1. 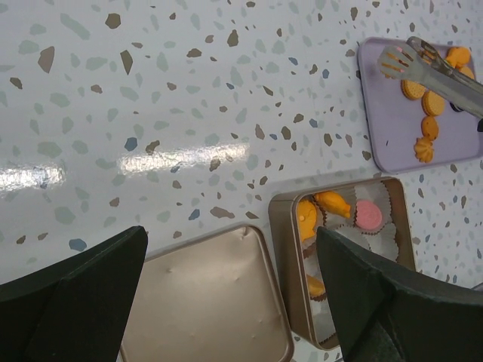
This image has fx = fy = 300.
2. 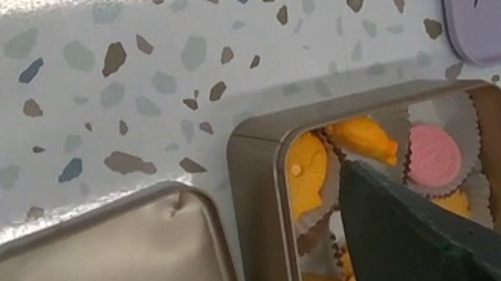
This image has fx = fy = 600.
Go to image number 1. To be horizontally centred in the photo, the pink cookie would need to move left.
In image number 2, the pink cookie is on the right.
